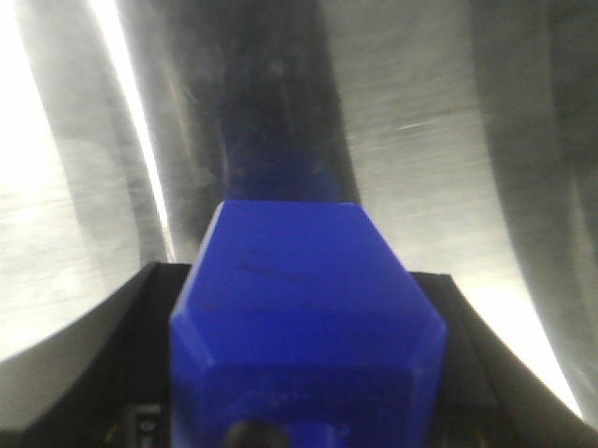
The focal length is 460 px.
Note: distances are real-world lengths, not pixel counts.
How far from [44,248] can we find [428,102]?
134 mm

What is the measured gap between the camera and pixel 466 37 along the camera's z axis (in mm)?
146

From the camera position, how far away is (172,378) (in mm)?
75

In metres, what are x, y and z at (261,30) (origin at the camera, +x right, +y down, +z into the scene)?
(-0.008, -0.053, 0.142)

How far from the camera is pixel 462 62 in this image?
0.485 ft

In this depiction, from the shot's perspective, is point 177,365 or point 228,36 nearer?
point 177,365

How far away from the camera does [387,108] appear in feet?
0.494

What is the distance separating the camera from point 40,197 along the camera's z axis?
5.83 inches

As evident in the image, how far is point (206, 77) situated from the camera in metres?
0.144

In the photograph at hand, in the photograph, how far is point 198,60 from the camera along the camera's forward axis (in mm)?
142

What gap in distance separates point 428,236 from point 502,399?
0.093 metres

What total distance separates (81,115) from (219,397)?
10.7cm

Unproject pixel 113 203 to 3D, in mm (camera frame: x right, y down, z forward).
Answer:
(-56, 1, 150)

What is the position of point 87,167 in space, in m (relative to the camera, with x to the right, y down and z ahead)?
(-0.063, -0.011, 0.147)

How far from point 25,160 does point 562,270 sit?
0.187 meters

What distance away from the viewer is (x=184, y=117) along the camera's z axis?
0.479 ft

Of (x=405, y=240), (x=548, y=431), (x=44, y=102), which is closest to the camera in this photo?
(x=548, y=431)

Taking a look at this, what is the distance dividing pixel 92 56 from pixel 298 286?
4.01 inches

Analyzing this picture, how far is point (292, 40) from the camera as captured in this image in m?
0.143

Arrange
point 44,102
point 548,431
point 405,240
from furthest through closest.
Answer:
point 405,240 > point 44,102 > point 548,431

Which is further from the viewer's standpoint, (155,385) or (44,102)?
(44,102)

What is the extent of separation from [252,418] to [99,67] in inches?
4.47

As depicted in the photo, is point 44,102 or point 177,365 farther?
point 44,102
